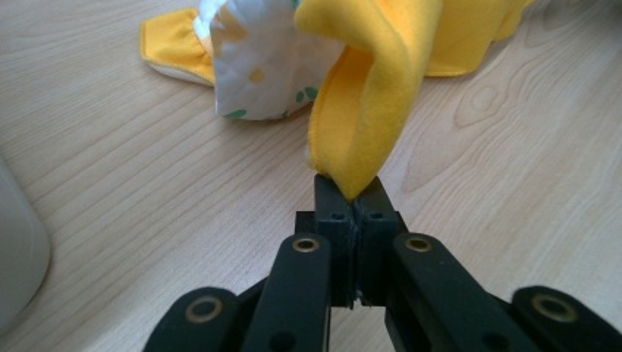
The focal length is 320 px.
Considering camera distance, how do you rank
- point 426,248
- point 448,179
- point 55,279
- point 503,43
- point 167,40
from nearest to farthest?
1. point 426,248
2. point 55,279
3. point 448,179
4. point 167,40
5. point 503,43

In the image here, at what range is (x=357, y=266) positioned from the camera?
0.08 meters

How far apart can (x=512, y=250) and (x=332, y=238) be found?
117 mm

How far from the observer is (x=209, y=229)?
147mm

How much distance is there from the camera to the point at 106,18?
0.21 meters

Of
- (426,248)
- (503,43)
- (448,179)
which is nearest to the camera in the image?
(426,248)

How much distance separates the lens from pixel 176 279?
0.447 ft

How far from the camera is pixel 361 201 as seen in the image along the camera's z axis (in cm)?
8.8

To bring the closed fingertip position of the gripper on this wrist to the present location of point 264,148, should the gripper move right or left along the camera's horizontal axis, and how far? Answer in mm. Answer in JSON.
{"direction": "left", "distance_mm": 34}

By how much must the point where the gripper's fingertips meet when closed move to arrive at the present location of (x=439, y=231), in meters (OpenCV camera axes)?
(0.052, 0.019, 0.040)

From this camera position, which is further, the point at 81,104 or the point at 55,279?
the point at 81,104

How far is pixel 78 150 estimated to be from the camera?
162 mm

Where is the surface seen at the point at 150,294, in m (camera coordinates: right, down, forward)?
(-0.068, 0.049, 0.133)

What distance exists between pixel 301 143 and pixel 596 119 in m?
0.18

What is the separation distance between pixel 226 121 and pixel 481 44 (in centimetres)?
15.7

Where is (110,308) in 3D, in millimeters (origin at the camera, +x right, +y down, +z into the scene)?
(-82, 54, 130)

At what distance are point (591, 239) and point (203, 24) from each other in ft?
0.77

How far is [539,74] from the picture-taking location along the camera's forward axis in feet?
0.68

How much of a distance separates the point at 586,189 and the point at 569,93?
0.07m

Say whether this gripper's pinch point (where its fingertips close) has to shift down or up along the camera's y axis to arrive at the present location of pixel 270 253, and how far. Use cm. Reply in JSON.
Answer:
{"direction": "down", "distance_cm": 2.7}

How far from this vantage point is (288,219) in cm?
15.1

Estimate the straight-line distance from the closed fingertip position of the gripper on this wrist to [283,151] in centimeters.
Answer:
6.3

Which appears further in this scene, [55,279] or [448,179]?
[448,179]

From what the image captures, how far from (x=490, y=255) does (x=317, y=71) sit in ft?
0.40

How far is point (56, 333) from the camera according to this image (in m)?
0.12

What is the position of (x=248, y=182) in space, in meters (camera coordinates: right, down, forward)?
(-0.031, 0.003, 0.159)

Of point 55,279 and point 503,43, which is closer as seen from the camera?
point 55,279
